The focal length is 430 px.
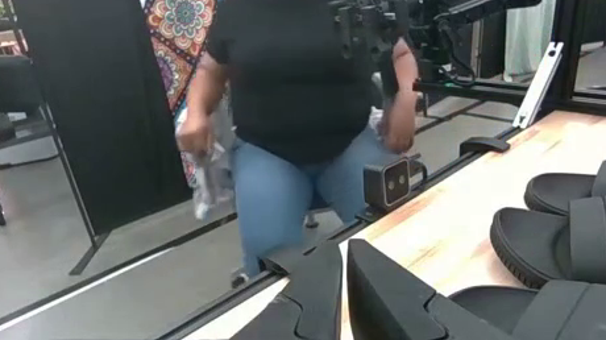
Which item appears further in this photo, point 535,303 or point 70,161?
point 70,161

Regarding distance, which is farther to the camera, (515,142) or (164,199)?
(164,199)

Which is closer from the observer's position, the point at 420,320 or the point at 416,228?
the point at 420,320

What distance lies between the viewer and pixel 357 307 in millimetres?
89

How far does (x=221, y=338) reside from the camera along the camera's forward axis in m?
0.306

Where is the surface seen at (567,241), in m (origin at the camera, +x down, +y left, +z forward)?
(0.056, -0.207, 0.331)

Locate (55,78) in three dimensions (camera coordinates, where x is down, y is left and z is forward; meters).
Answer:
(-0.345, 0.935, 1.616)

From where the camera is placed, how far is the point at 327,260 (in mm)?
89

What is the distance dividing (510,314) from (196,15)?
1.934m

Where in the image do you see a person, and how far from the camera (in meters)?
[295,86], 0.822 meters

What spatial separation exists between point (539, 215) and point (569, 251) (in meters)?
0.049

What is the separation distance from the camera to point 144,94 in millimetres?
1839

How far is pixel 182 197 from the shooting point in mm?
2085

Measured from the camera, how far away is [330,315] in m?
0.065

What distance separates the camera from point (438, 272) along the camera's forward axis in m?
0.354

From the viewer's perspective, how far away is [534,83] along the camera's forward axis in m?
0.649

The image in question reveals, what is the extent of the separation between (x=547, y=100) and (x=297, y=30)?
1.441ft

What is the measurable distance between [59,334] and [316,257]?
156.4cm
